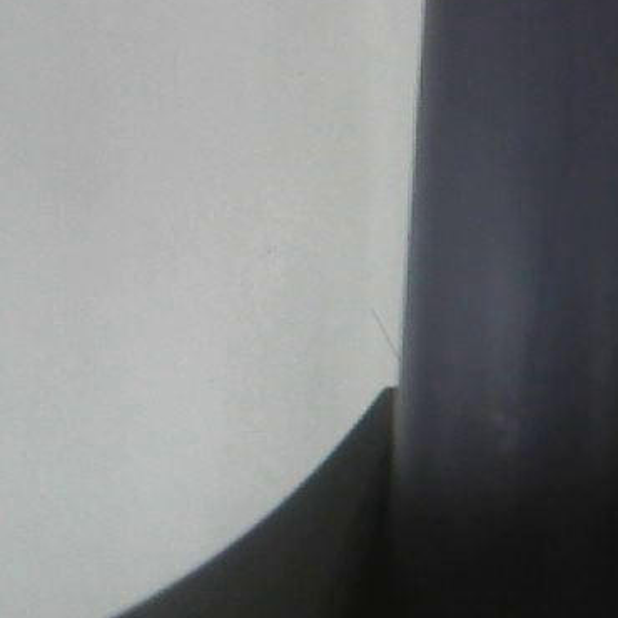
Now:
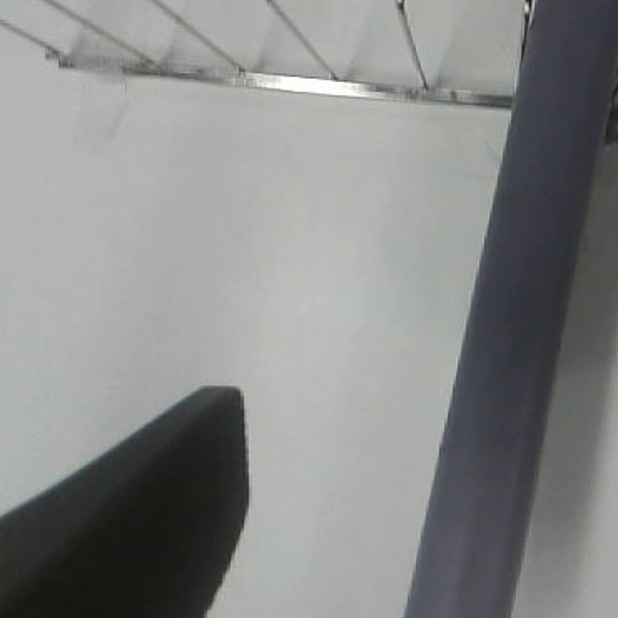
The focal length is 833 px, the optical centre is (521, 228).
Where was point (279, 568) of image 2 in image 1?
[210, 319]
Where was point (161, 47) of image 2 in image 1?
out of view
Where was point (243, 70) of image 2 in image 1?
out of view
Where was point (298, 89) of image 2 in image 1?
out of view
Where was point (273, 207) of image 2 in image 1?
out of view
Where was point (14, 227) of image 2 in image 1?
out of view
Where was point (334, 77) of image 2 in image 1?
out of view
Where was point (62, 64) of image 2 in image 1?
out of view
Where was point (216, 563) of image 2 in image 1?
on the gripper
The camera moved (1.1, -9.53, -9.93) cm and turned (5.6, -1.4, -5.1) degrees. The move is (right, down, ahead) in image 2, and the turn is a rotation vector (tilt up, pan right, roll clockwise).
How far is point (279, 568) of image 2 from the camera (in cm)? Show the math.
Match in image 1: (210, 319)
Lens distortion: small
With the camera's turn undone = (210, 319) rotated by (-5.6, 1.4, 5.1) degrees = (218, 374)
Parallax in y = 374 - 568 = -194 px
Pixels from centre = 374 - 228 = 146 px
Depth = (focal length * move down - pixels from centre * move ahead) / parallax = (833 * (-9.53) - 146 * (-9.93)) / (-194) = (-7938.49 - (-1449.78)) / (-194) = -6488.71 / (-194) = 33.4 cm
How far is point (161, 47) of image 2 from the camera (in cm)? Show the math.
Match in image 1: out of view, so can't triangulate
Depth: about 34.5 cm
